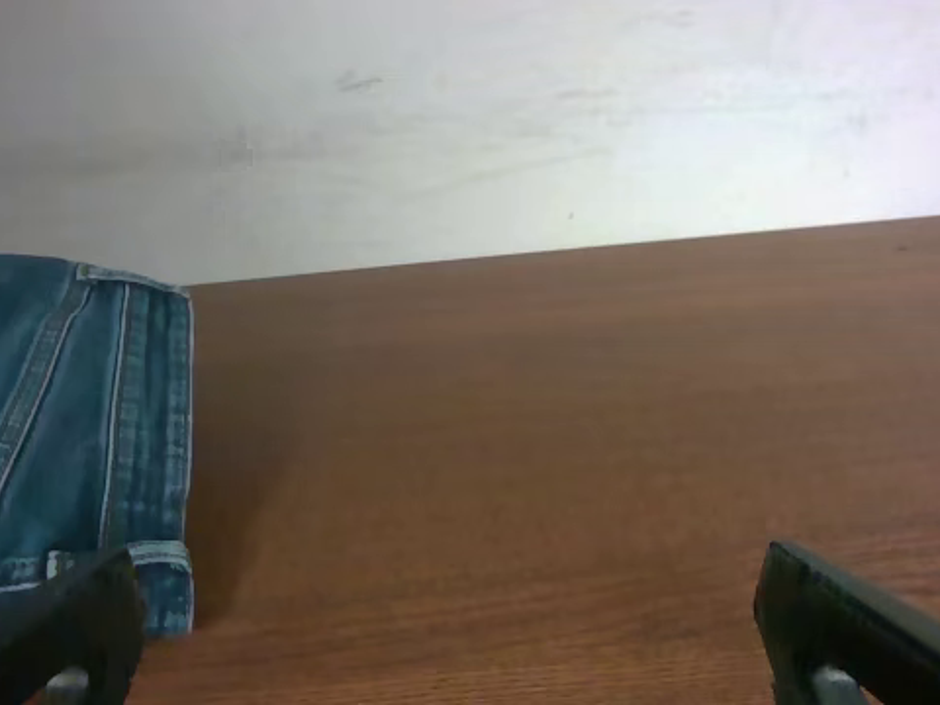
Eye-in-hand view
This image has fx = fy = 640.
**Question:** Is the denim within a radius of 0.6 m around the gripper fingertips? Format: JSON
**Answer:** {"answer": true}

